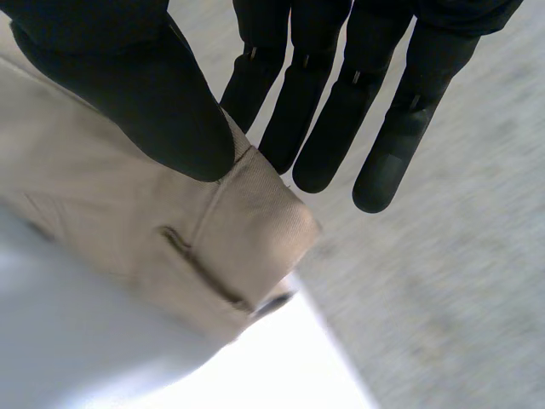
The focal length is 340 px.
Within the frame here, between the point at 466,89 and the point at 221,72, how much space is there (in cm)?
42.0

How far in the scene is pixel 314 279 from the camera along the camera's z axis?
0.559 metres

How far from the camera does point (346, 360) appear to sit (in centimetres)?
53.5

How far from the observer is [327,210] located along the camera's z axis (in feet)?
1.841

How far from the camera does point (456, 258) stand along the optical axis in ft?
1.639

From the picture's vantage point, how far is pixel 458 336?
1.611 feet

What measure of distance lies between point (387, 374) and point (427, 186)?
0.980 feet

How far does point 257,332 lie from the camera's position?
0.380 metres

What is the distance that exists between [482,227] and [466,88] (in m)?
0.214

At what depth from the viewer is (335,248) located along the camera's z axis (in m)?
0.553

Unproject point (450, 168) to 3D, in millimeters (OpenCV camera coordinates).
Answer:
(278, -51, 511)

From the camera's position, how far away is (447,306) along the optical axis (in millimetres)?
498

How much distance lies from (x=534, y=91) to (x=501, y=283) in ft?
0.930

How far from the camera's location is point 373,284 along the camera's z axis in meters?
0.532

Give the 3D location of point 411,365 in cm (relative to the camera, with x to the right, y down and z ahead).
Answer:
(21.6, 25.0, 50.7)

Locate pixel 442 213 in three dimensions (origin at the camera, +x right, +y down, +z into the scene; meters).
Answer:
(0.264, 0.018, 0.510)

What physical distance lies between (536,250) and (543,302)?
73mm

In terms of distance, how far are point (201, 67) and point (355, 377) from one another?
2.024 ft
